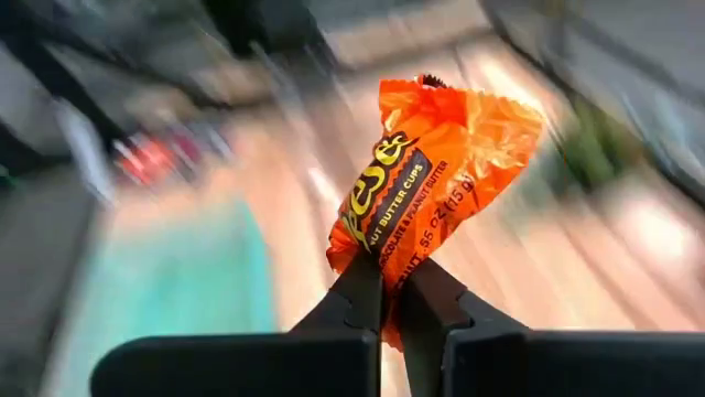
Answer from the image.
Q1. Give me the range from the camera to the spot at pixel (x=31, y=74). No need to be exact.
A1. 52 cm

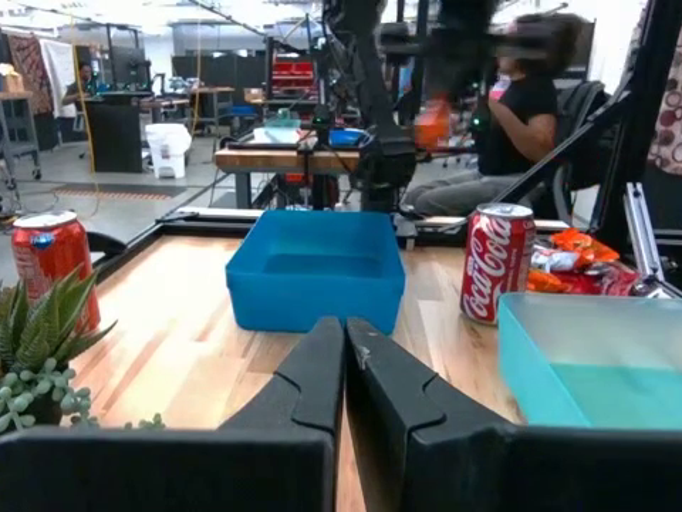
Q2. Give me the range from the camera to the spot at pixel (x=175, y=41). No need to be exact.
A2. 523 cm

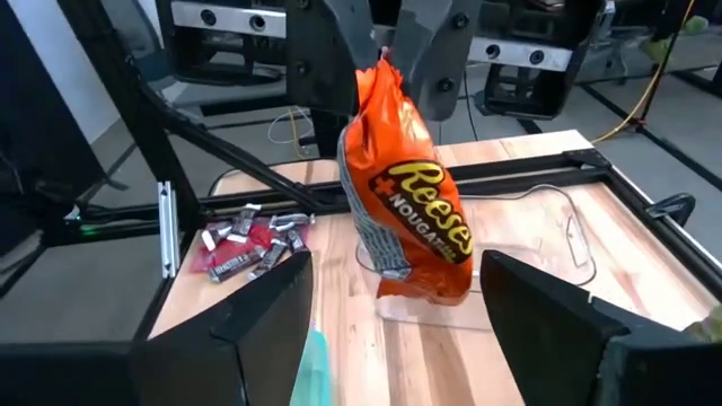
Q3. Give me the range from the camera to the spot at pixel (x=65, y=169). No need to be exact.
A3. 217 cm

